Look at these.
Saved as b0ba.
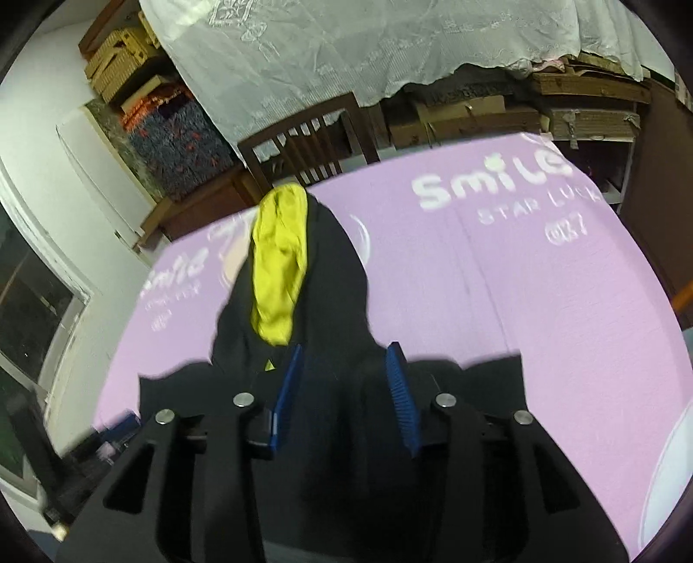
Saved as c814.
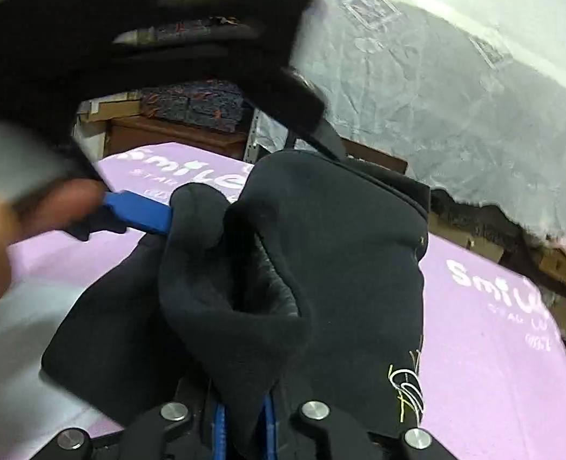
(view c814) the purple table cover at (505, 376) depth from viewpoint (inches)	12
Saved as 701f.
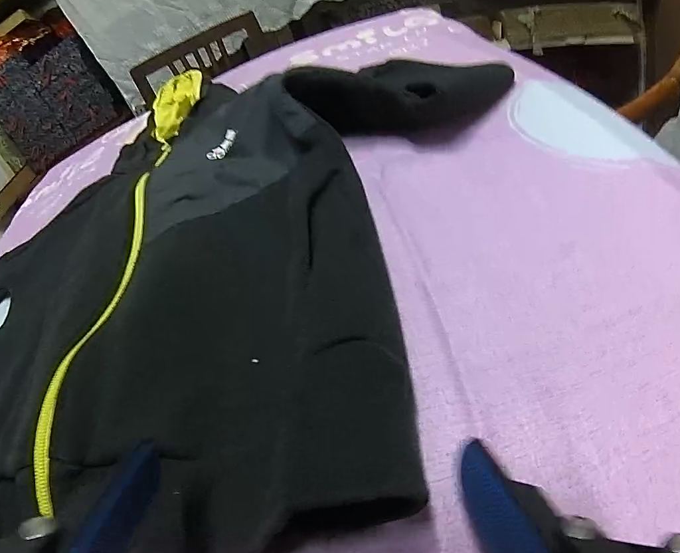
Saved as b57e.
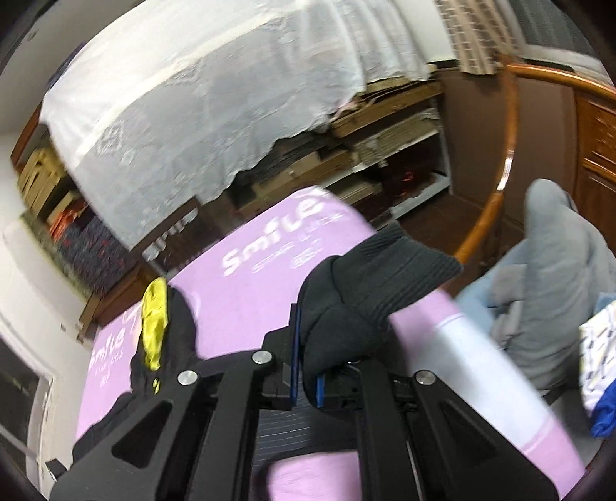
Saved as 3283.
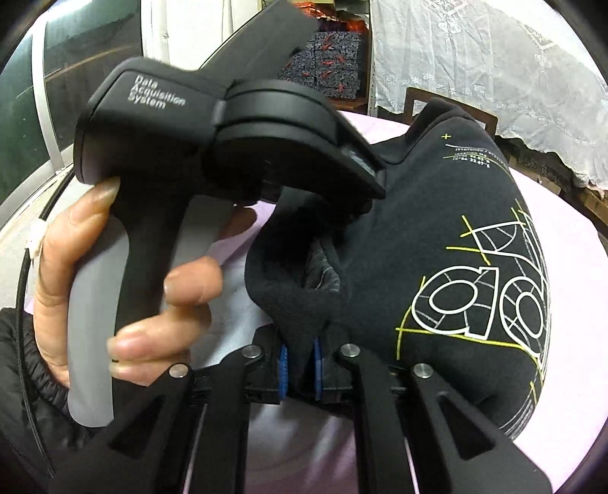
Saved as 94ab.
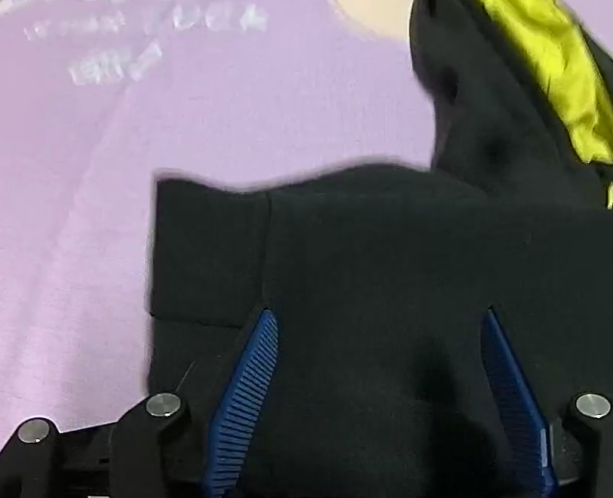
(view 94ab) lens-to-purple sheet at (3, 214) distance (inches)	8
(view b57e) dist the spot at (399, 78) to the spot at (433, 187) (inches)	31
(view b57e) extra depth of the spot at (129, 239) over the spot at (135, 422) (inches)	35
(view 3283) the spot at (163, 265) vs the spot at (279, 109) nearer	spot at (279, 109)
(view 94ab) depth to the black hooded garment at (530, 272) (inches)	6
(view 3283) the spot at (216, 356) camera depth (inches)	6
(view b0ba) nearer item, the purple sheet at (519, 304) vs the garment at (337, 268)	purple sheet
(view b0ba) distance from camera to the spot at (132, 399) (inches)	12
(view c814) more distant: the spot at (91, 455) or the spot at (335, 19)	spot at (335, 19)
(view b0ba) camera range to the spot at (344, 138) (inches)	30
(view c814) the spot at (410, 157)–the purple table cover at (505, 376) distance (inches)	34
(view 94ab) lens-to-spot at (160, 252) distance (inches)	6
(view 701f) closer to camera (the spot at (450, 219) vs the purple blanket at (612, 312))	purple blanket at (612, 312)
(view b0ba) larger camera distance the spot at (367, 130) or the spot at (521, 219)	spot at (367, 130)
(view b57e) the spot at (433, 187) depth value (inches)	56
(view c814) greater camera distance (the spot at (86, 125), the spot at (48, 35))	spot at (86, 125)
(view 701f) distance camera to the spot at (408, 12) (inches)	22
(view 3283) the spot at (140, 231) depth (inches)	3
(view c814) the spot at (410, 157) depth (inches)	41
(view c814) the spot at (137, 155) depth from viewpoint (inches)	23
